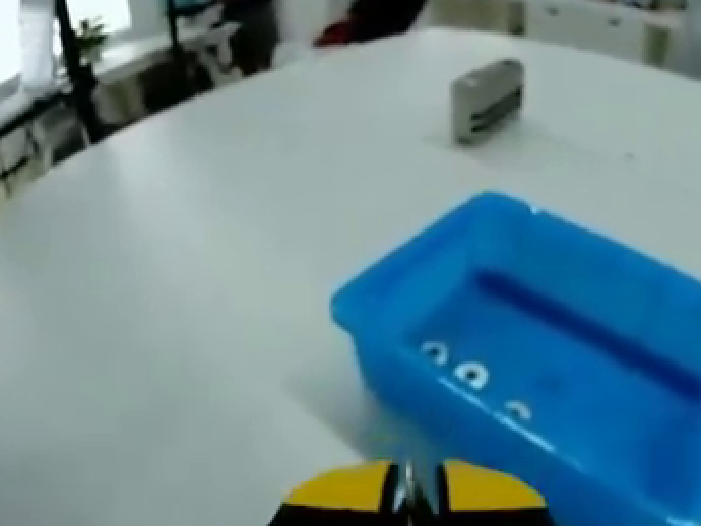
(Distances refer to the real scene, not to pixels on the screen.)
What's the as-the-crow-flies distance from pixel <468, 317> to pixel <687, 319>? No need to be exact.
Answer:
Roughly 120 millimetres.
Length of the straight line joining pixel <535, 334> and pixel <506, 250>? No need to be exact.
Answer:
Roughly 50 millimetres.
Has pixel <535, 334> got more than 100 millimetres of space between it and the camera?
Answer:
Yep.
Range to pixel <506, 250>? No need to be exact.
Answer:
Roughly 231 millimetres.
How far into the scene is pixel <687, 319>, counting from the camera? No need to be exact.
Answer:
Roughly 161 millimetres.
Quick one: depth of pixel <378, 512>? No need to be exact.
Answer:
Roughly 75 millimetres.
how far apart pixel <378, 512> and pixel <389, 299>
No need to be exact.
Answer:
Roughly 134 millimetres.
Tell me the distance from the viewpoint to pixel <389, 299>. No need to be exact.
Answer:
Roughly 205 millimetres.
